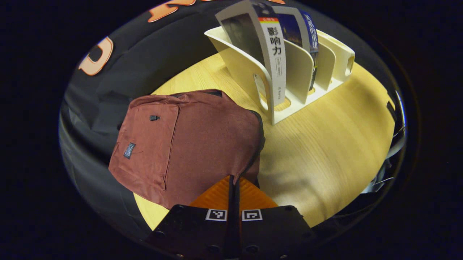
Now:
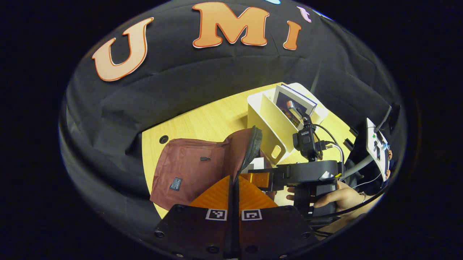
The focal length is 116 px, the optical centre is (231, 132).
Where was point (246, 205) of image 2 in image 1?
on the gripper
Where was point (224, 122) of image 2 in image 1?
[208, 73]
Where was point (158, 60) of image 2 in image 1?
[123, 42]
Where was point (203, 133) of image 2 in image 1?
[182, 91]
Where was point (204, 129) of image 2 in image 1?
[185, 87]
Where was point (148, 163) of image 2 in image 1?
hidden
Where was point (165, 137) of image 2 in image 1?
hidden
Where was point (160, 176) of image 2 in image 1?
[122, 142]
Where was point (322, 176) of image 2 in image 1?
moved
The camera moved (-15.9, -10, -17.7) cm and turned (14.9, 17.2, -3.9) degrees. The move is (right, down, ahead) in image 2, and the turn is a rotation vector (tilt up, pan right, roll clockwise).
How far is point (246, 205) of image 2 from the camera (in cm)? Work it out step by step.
Match in image 1: it moves with the camera, so can't triangulate
Depth ≈ 7.8 cm
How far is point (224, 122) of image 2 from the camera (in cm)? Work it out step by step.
Match in image 1: (208, 73)
Lens distortion: too large to triangulate
Depth ≈ 57.1 cm
